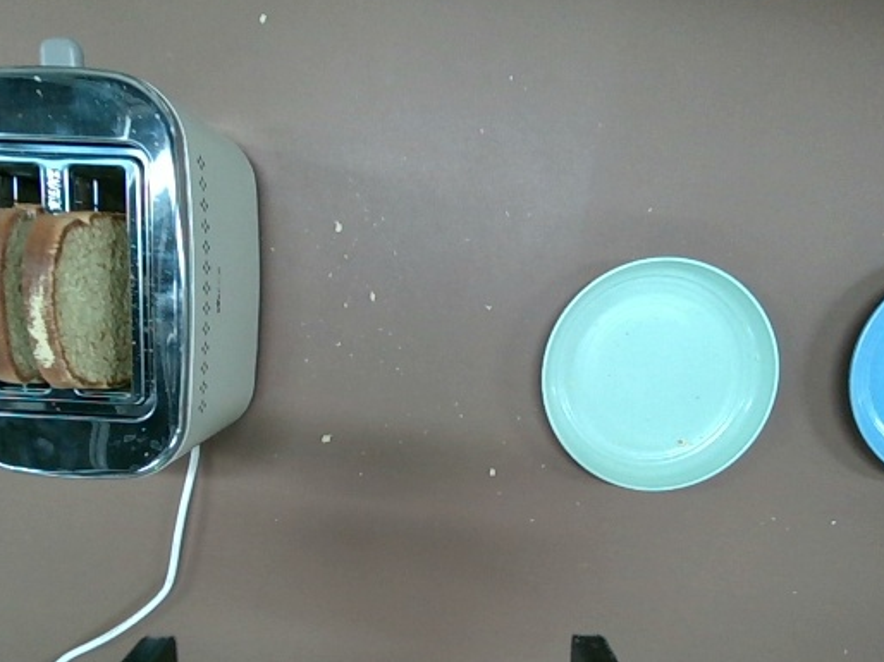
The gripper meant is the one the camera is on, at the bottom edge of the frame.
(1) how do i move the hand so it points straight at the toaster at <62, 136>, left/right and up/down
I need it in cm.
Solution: left by 19.6, then up by 19.4
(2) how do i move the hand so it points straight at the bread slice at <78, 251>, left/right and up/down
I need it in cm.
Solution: left by 18.3, then up by 12.6
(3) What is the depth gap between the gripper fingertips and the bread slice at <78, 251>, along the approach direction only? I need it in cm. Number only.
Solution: 22.2
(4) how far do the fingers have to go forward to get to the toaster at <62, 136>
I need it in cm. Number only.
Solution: 23.6
